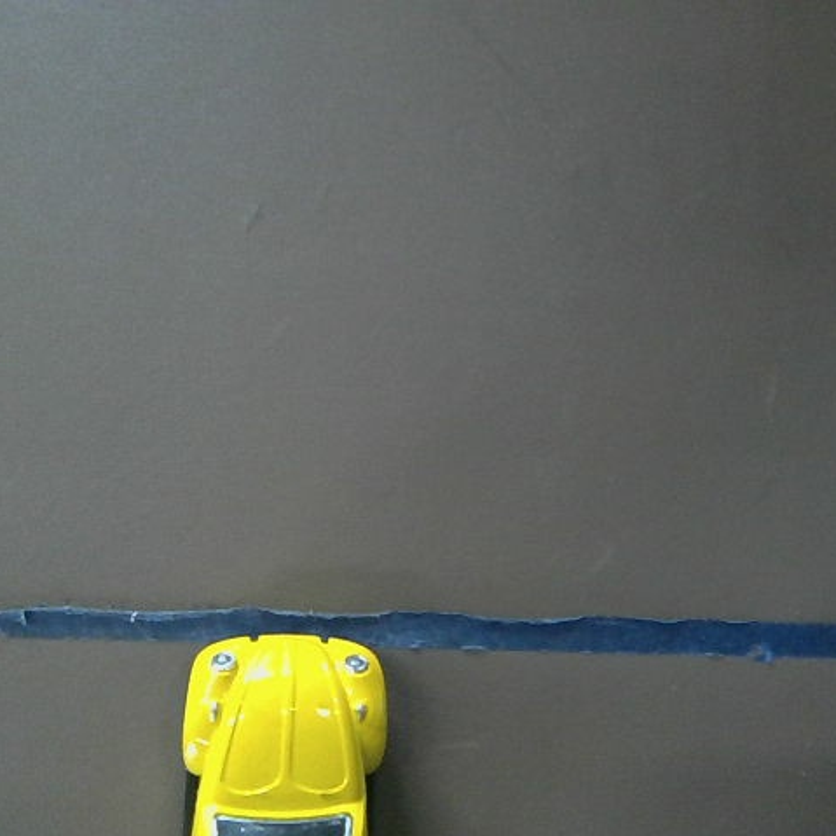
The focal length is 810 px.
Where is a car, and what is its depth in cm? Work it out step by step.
Pixel: (285, 723)
Edge pixels: (182, 735), (386, 735)
Apparent size = 386 - 182 = 204 px
Actual size ~ 4.7 cm
Distance = focal length * actual size / apparent size = 810 * 4.7 / 204 = 18.7 cm
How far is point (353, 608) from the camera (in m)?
0.21
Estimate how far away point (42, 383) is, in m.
0.21
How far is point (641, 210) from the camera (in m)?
0.23
